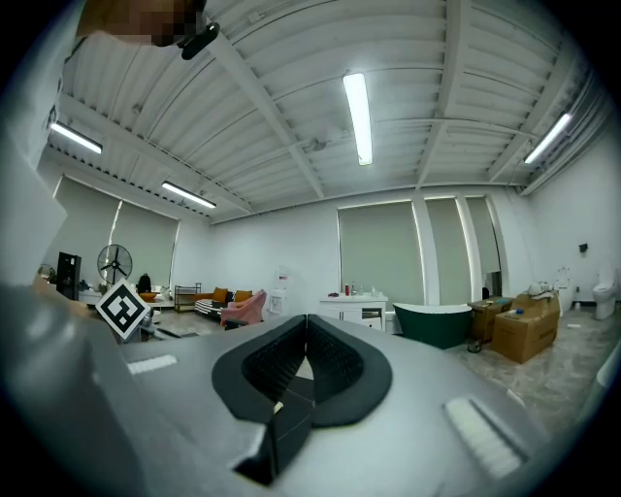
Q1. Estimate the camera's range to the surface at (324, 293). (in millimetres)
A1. Looking through the camera, the surface at (324, 293) is about 2731 mm away.

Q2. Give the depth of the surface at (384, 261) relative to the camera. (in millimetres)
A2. The surface at (384, 261) is at a depth of 2574 mm.

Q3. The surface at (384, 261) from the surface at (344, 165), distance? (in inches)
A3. The Euclidean distance from the surface at (384, 261) to the surface at (344, 165) measures 74.4 in.

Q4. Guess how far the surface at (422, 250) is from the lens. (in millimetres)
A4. The estimated depth of the surface at (422, 250) from the camera is 2361 mm.

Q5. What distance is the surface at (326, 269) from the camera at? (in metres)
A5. The surface at (326, 269) lies at roughly 2.839 m from the camera.

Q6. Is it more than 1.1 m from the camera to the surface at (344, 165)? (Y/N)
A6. Y

